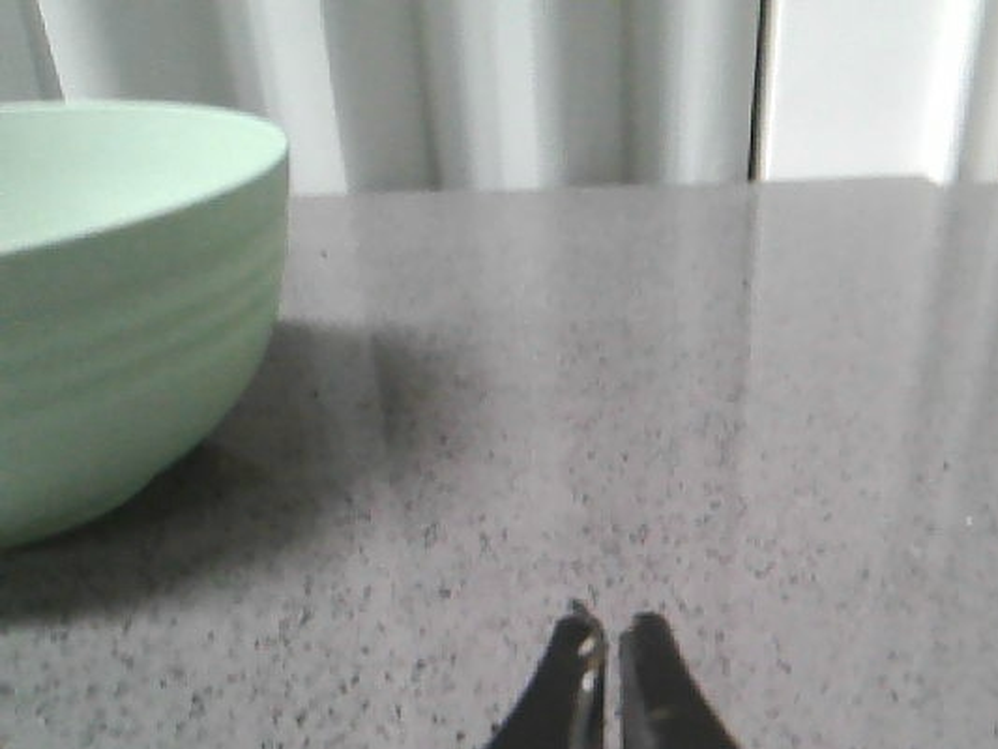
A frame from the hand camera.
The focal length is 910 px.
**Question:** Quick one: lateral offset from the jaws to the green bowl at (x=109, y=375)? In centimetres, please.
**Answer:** 11.6 cm to the left

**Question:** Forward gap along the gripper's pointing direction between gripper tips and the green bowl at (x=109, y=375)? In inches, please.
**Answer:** 4.4 in

